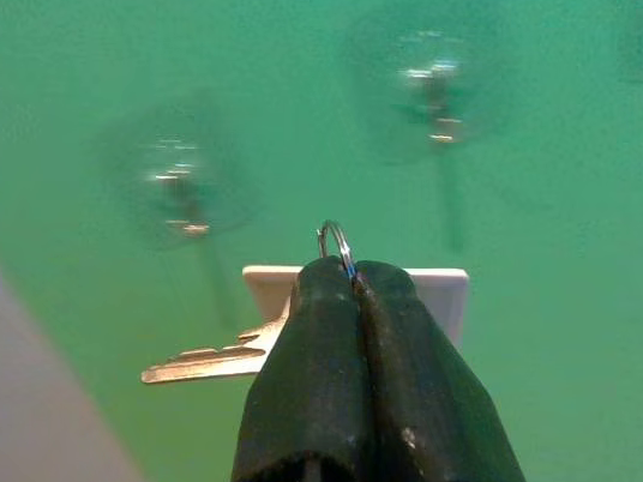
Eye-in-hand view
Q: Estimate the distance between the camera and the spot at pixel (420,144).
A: ~8.2 in.
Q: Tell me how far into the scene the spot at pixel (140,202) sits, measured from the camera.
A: ~8.6 in.
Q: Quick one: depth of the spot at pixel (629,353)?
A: ~9.8 in.
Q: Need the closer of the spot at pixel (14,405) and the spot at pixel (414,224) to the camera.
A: The spot at pixel (414,224).
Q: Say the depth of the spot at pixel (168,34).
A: ~7.4 in.
